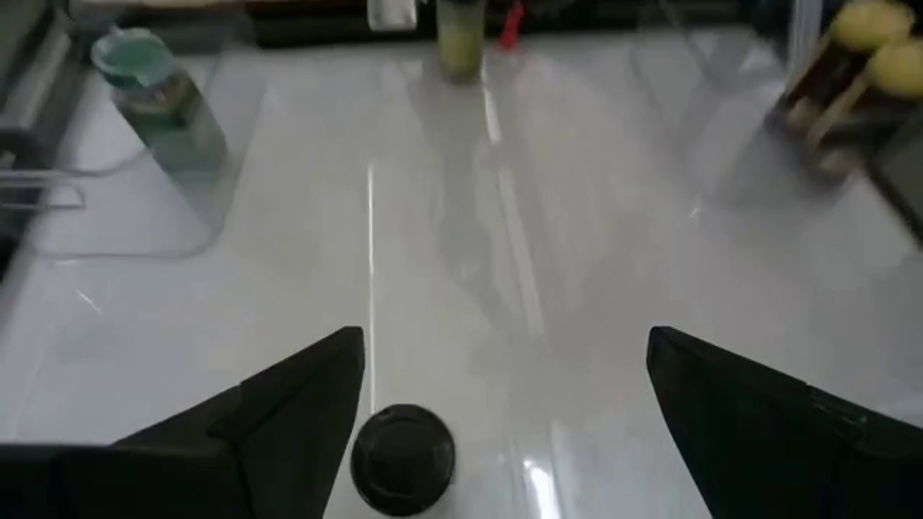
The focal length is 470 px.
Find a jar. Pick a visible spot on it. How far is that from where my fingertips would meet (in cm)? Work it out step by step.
Where the fingertips would meet: at (508, 345), depth ≈ 11.0 cm
Jar: at (401, 460), depth ≈ 19.1 cm
Forward = object depth − fingertip depth = 19.1 − 11.0 = 8.1 cm
Right of the fingertips ≈ -3.6 cm
Down from the fingertips ≈ 6.2 cm
Distance = √(forward² + right² + down²) = √(8.1² + (-3.6)² + 6.2²) = 10.8 cm
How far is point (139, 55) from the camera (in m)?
0.312
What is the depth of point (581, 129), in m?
0.449
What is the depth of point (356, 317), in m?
0.338
